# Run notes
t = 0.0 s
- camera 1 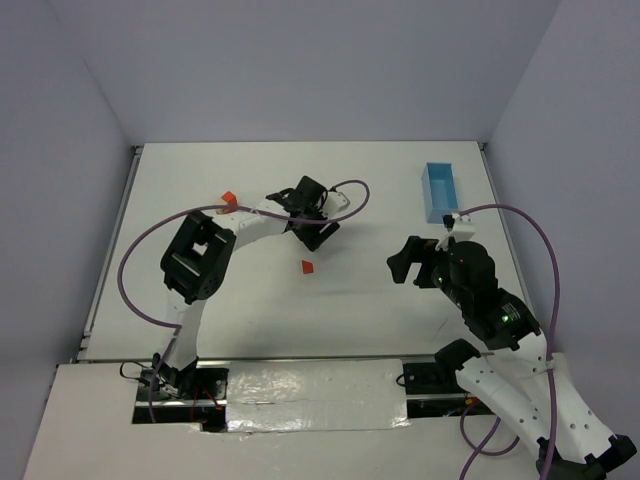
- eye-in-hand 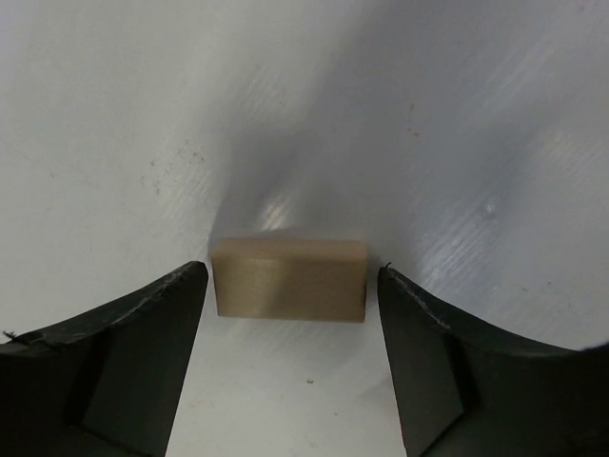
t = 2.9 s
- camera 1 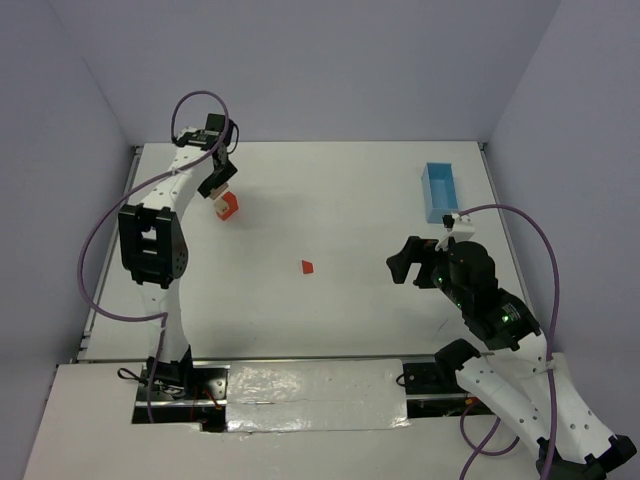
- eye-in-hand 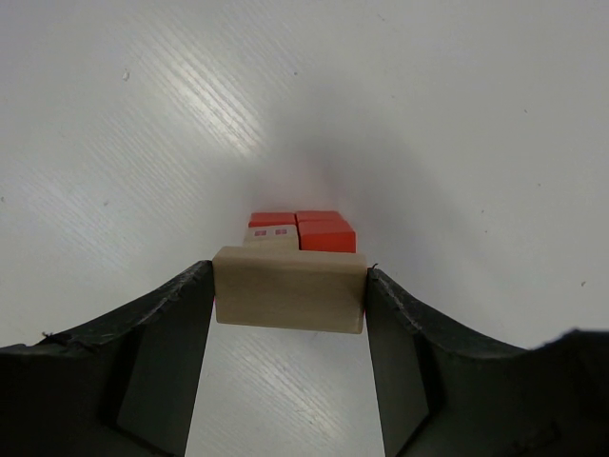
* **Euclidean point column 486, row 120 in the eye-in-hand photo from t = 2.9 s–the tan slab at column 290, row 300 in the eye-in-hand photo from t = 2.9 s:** 19.5 centimetres
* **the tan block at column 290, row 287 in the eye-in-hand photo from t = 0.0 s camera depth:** 14.1 centimetres
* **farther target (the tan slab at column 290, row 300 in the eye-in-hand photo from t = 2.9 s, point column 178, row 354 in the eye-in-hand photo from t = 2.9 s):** The tan slab at column 290, row 300 in the eye-in-hand photo from t = 2.9 s
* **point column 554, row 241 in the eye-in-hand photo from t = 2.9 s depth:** 27.8 centimetres
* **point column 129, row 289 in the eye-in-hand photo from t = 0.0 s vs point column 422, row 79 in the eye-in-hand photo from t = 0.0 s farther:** Point column 129, row 289 in the eye-in-hand photo from t = 0.0 s
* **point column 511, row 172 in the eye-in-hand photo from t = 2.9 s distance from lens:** 26.2 centimetres
